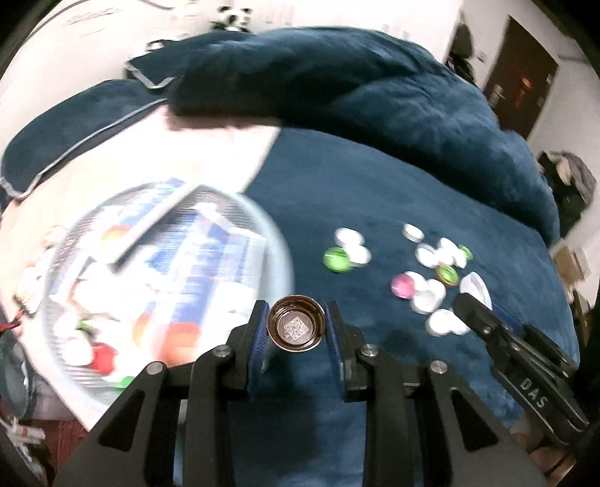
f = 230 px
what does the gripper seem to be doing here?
picking up bottle caps
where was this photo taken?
it's in a bedroom, looking down at a bed.
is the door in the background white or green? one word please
brown
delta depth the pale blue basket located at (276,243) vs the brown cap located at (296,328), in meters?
0.090 m
